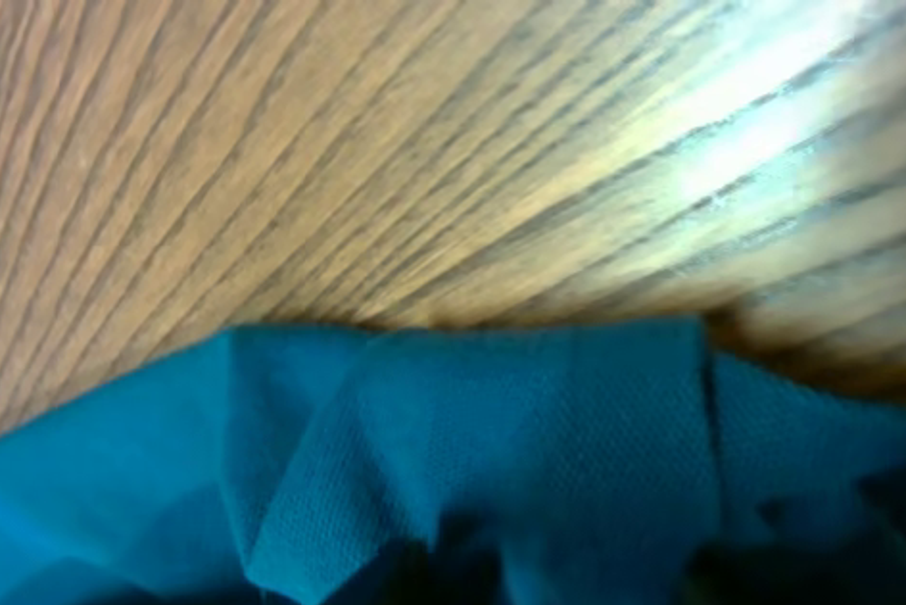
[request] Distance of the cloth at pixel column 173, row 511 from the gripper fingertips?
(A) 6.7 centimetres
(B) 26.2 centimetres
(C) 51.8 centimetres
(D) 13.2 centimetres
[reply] (D) 13.2 centimetres
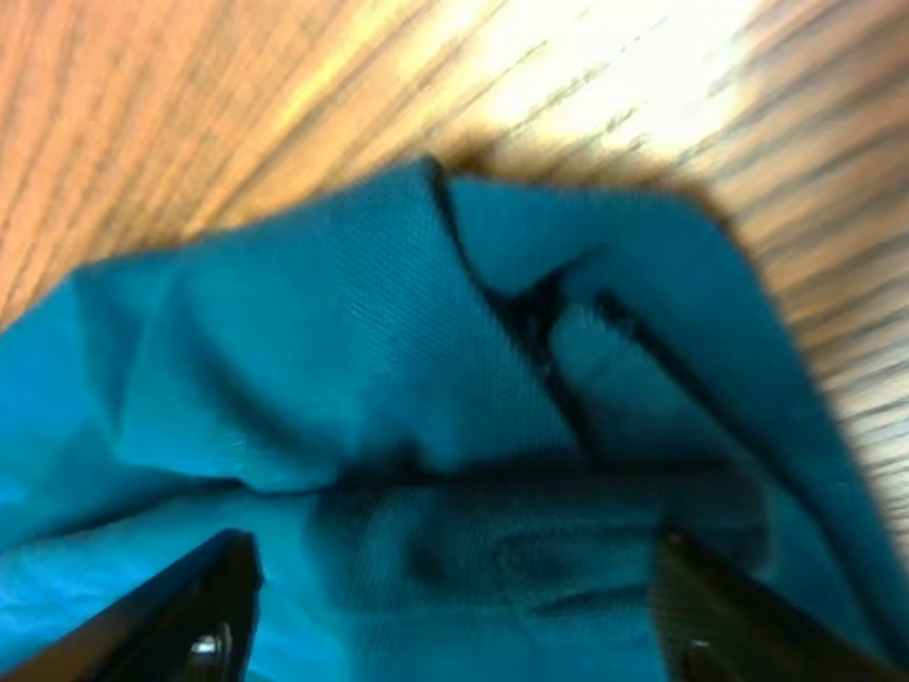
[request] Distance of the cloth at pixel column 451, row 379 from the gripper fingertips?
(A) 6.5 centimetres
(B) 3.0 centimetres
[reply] (B) 3.0 centimetres
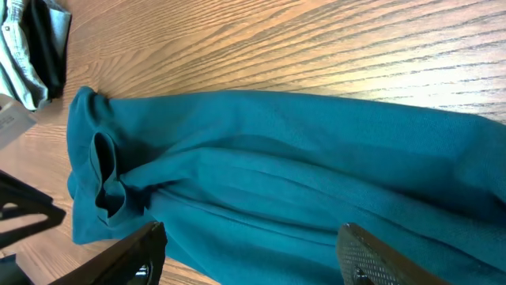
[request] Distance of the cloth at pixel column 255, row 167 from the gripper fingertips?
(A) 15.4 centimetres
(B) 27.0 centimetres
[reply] (A) 15.4 centimetres
